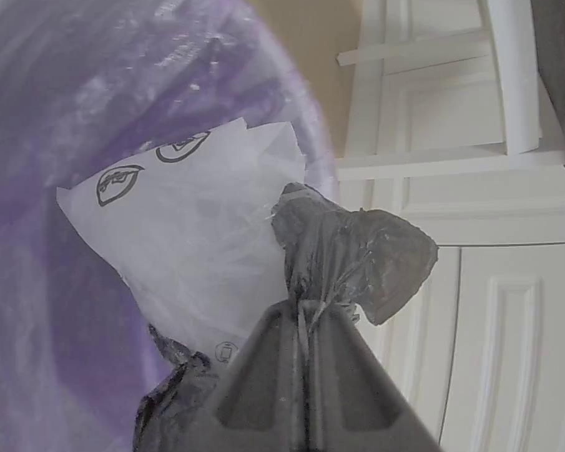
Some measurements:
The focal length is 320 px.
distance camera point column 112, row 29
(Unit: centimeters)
10.8

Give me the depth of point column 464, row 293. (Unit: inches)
19.6

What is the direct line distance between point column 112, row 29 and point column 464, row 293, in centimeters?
57.1

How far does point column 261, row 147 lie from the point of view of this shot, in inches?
4.8

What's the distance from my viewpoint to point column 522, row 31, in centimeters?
19.9

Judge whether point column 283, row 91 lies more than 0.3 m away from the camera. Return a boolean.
False

